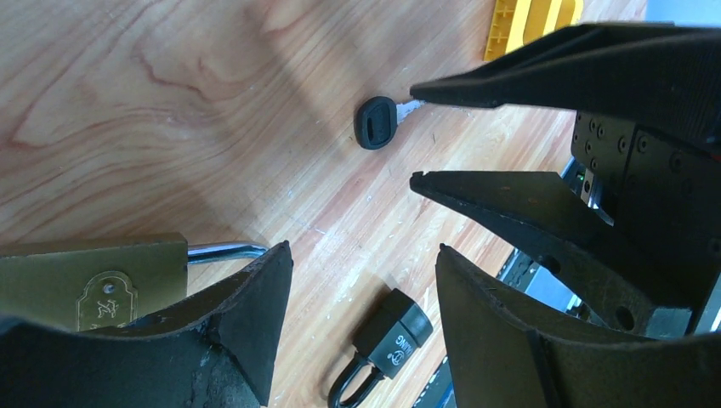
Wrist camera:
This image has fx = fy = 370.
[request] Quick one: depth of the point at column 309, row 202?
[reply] 7.2 inches from the camera.
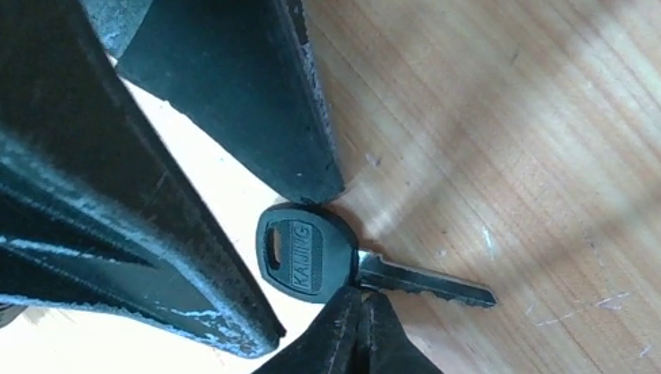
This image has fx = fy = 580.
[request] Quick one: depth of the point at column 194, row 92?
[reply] 5.2 inches from the camera.
